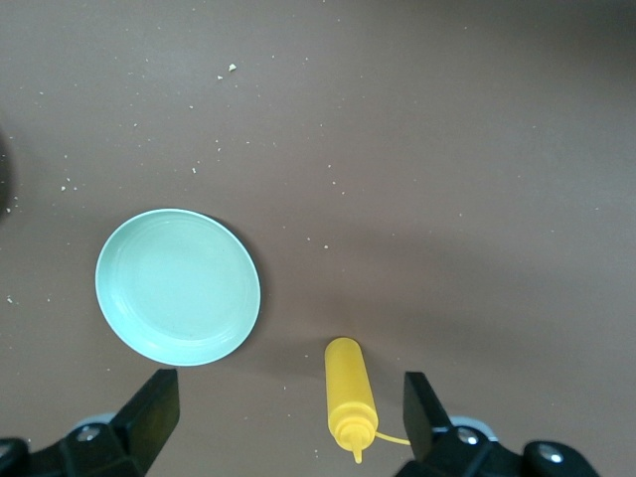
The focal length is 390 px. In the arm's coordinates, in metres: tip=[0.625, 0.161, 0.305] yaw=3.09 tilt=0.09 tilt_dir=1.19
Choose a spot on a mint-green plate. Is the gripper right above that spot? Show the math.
Mint-green plate: pixel (177, 285)
Spot straight below the gripper: (316, 239)
Error right in the picture ≈ -0.174 m
Error up in the picture ≈ -0.058 m
Picture right, in the arm's axes = (cos(yaw), sin(yaw)) = (cos(3.09), sin(3.09)) = (-0.999, 0.052)
Picture up, in the arm's axes = (-sin(yaw), cos(yaw)) = (-0.052, -0.999)
Move = error right * picture right + error up * picture up = -0.174 * (-0.999, 0.052) + (-0.058) * (-0.052, -0.999) = (0.177, 0.049) m
New position = tip + move = (0.625, 0.161) + (0.177, 0.049) = (0.802, 0.210) m
Distance to move = sqrt(0.177^2 + 0.049^2) = 0.184 m
Lined up (within 0.02 m)? 0.184 >= 0.02, so no
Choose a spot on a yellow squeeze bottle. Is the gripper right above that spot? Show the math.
Yellow squeeze bottle: pixel (352, 412)
Spot straight below the gripper: (316, 239)
Error right in the picture ≈ 0.035 m
Error up in the picture ≈ -0.138 m
Picture right, in the arm's axes = (cos(yaw), sin(yaw)) = (cos(3.09), sin(3.09)) = (-0.999, 0.052)
Picture up, in the arm's axes = (-sin(yaw), cos(yaw)) = (-0.052, -0.999)
Move = error right * picture right + error up * picture up = 0.035 * (-0.999, 0.052) + (-0.138) * (-0.052, -0.999) = (-0.028, 0.140) m
New position = tip + move = (0.625, 0.161) + (-0.028, 0.140) = (0.597, 0.301) m
Distance to move = sqrt((-0.028)^2 + 0.140^2) = 0.143 m
Lined up (within 0.02 m)? 0.143 >= 0.02, so no
